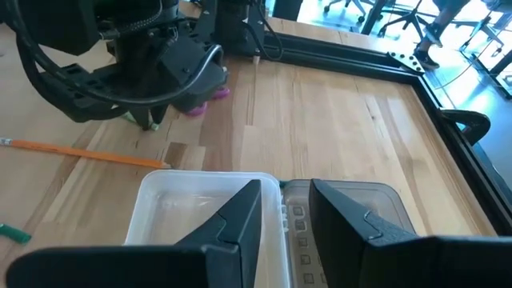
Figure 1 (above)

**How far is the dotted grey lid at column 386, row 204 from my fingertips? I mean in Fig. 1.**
0.229 m.

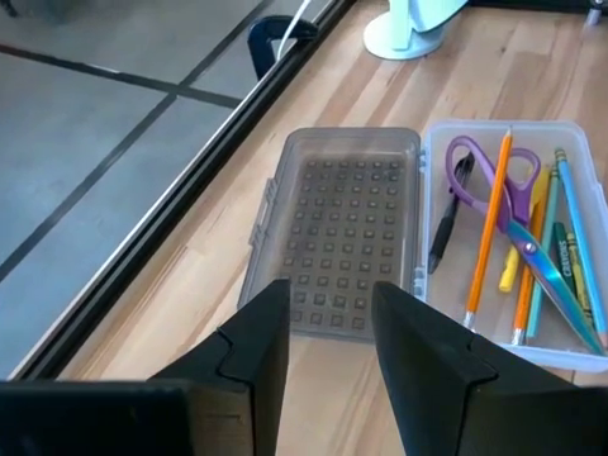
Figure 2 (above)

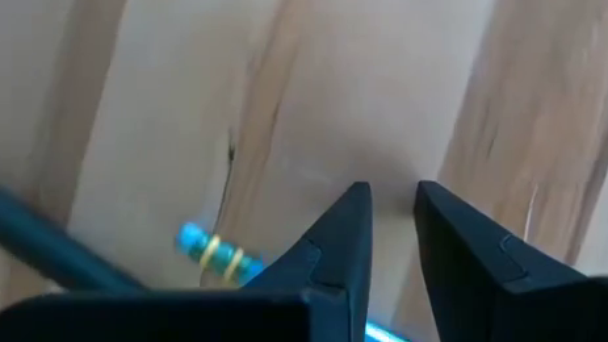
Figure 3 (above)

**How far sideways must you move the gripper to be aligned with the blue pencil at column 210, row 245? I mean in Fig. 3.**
Left: 0.048 m.

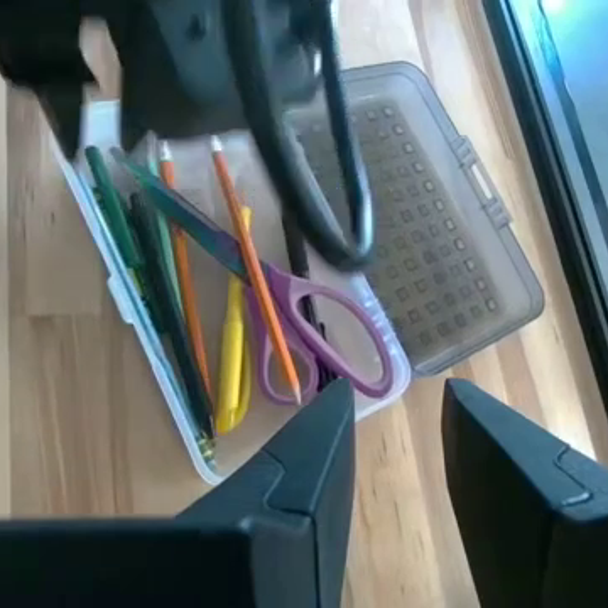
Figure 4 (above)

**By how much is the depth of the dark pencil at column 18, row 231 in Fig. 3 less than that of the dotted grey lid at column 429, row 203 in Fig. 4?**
0.311 m.

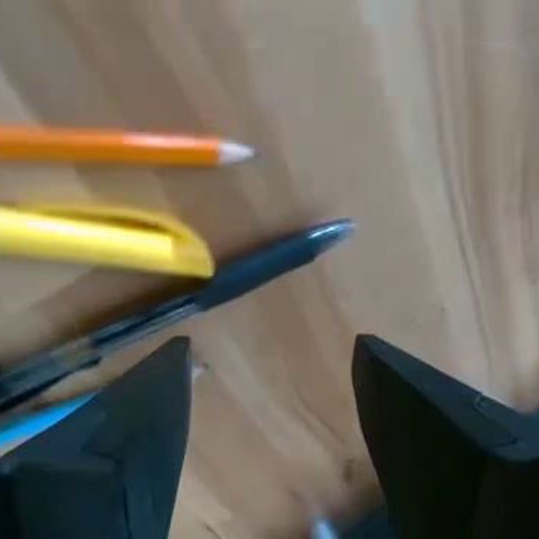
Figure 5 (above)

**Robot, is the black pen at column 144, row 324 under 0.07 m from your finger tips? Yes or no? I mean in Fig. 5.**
Yes.

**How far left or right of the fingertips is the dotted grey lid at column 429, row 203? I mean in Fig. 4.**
Right: 0.053 m.

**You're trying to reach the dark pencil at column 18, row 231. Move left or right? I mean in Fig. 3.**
Left.

